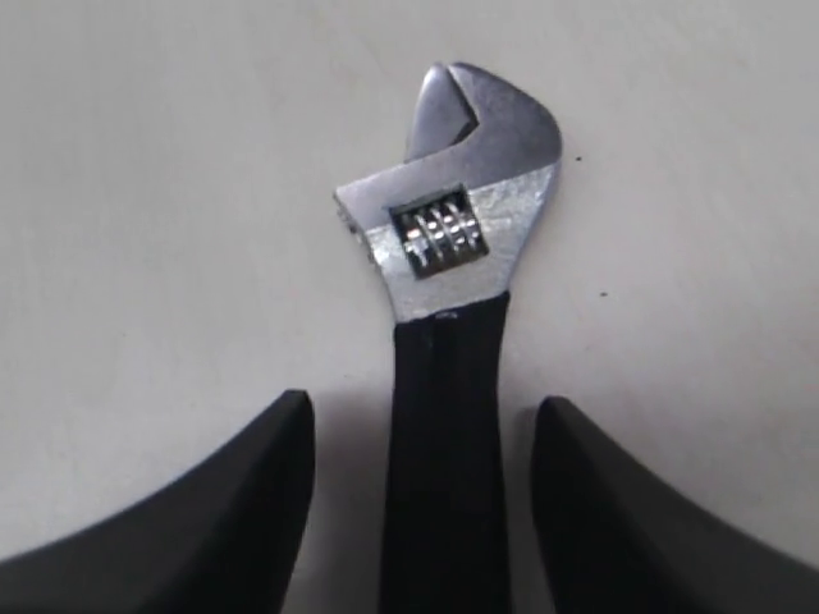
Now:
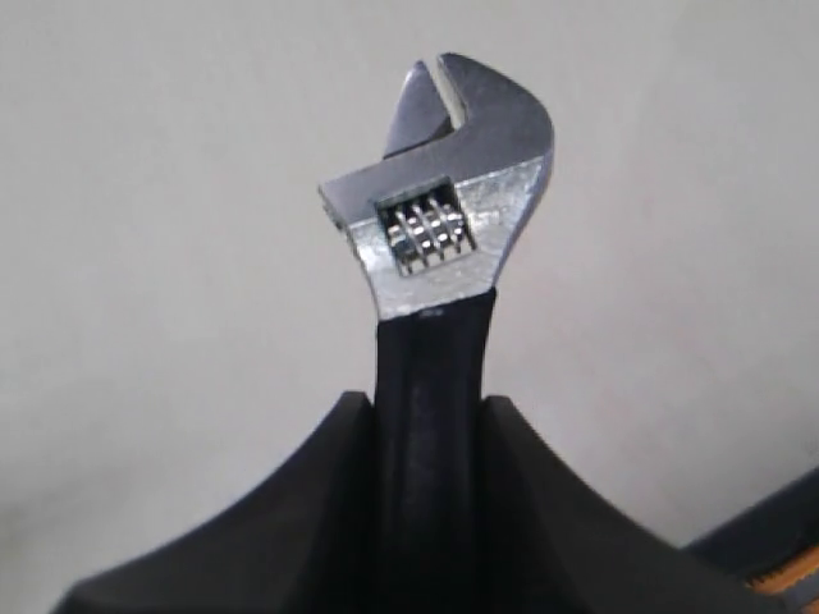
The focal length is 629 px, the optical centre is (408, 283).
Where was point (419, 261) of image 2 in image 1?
moved
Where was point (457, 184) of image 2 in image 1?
moved
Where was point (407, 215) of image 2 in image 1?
moved
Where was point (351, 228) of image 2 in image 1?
moved
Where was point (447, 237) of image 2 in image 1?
moved
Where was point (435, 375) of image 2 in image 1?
moved
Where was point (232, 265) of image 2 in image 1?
out of view
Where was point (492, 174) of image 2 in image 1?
moved
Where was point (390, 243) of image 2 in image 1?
moved
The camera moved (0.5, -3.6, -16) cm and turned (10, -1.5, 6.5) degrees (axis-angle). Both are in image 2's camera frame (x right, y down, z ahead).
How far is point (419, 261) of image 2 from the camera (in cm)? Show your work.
Match in image 1: it moved, so can't triangulate
Estimated depth ≈ 12.0 cm
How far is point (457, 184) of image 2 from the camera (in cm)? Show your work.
Match in image 1: it moved, so can't triangulate
Estimated depth ≈ 12.1 cm
